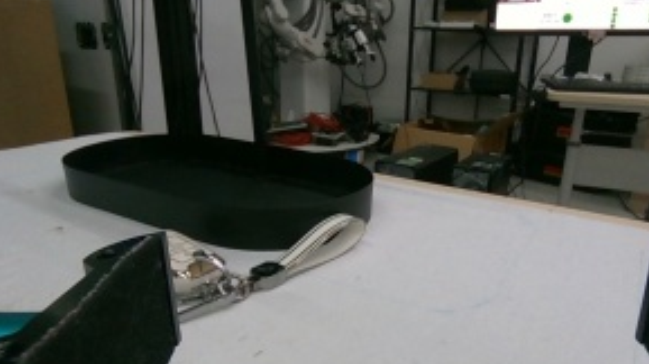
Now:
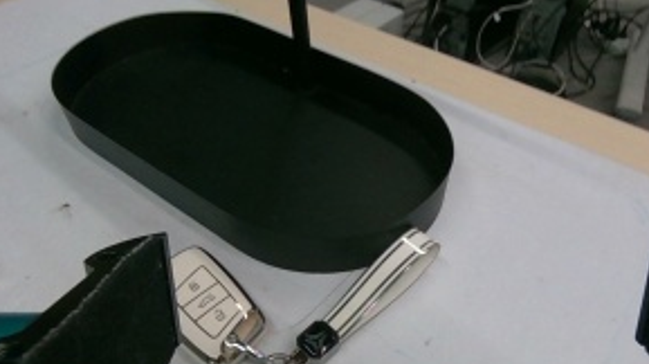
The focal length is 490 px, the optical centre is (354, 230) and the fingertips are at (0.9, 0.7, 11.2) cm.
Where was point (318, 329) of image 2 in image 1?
[267, 265]
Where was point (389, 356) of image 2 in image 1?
[326, 284]
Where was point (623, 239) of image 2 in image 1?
[510, 231]
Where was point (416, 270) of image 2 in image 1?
[347, 241]
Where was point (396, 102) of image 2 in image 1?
[330, 171]
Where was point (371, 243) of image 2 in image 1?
[308, 223]
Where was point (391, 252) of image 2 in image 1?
[325, 222]
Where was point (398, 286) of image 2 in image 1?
[332, 248]
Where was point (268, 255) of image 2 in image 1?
[228, 240]
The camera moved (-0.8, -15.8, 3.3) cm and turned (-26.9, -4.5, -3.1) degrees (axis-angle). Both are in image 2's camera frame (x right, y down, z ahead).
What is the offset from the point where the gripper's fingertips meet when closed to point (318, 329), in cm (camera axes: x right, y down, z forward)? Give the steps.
In image 1: (267, 265)
Lens distortion: small
With the camera's turn undone = (267, 265) rotated by (26.9, 4.5, 3.1) degrees = (306, 21)
Disparity in y = 21 - 329 = -308 px
Pixels from centre = 21 - 230 = -209 px
Depth = (focal length · move down - pixels from centre · move ahead) / disparity = (490 · (-15.8) - (-209) · 3.3) / (-308) = (-7742 - (-689.7)) / (-308) = -7052.3 / (-308) = 22.9 cm
Right of the camera = (x - centre x) · depth / focal length = (318 - 354) · 22.9 / 490 = -1.7 cm
Down from the camera = (y - centre y) · depth / focal length = (329 - 230) · 22.9 / 490 = 4.6 cm
Offset = (right, down, depth) - fingertips = (-1.7, 4.6, 22.9) - (0.9, 0.7, 11.2) = (-2.6, 3.9, 11.7) cm
Between the fingers? no
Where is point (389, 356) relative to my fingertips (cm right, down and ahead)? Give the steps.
In image 1: (326, 284)
Lens distortion: small
With the camera's turn undone = (326, 284) rotated by (26.9, 4.5, 3.1) degrees = (368, 45)
Disparity in y = 45 - 356 = -311 px
Pixels from centre = 45 - 230 = -185 px
Depth = (focal length · move down - pixels from centre · move ahead) / disparity = (490 · (-15.8) - (-185) · 3.3) / (-311) = (-7742 - (-610.5)) / (-311) = -7131.5 / (-311) = 22.9 cm
Right of the camera = (x - centre x) · depth / focal length = (389 - 354) · 22.9 / 490 = 1.6 cm
Down from the camera = (y - centre y) · depth / focal length = (356 - 230) · 22.9 / 490 = 5.9 cm
Offset = (right, down, depth) - fingertips = (1.6, 5.9, 22.9) - (0.9, 0.7, 11.2) = (0.7, 5.2, 11.7) cm
Between the fingers? no
